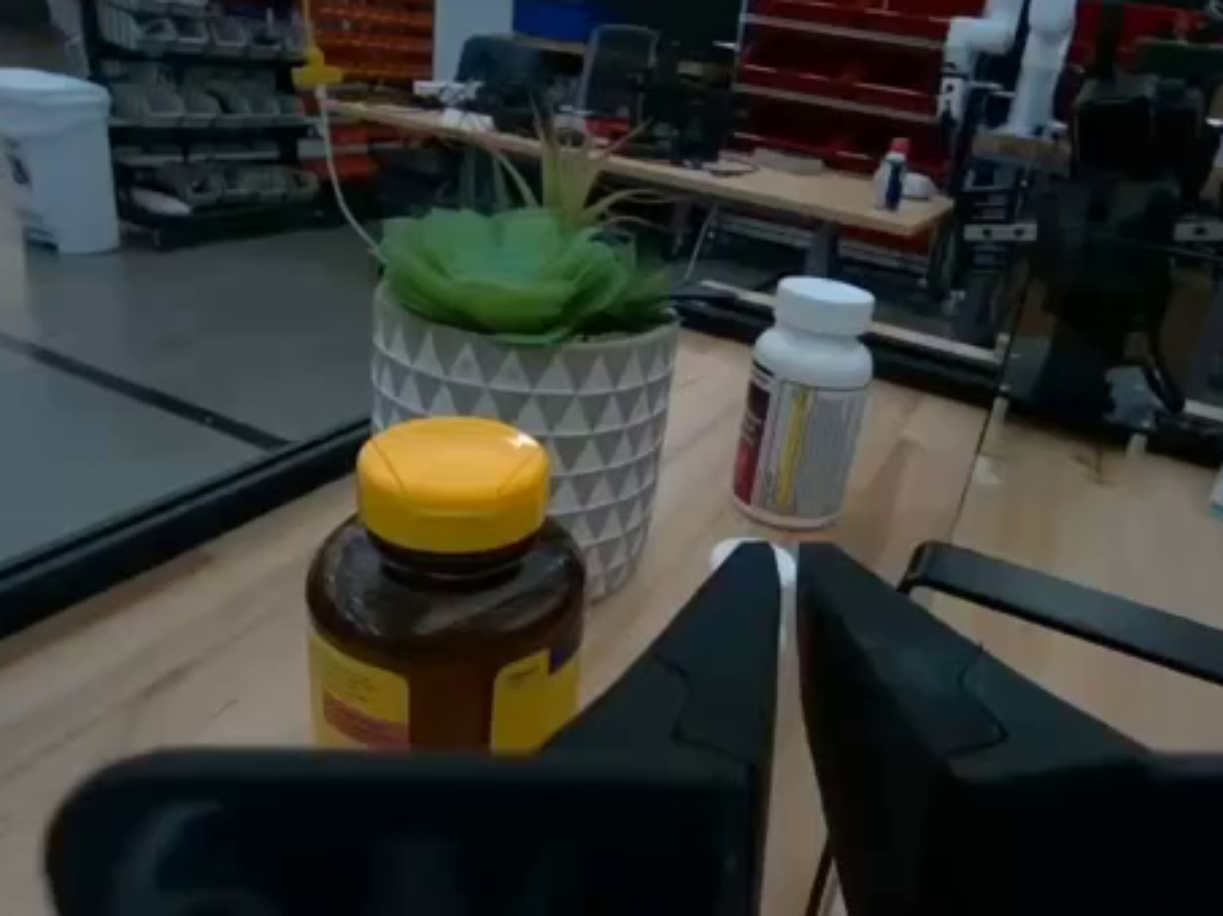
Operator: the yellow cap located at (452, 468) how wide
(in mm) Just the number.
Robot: 44
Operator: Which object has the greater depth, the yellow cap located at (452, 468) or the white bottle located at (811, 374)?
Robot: white bottle
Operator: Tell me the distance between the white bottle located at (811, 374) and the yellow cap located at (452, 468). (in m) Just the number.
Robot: 0.273
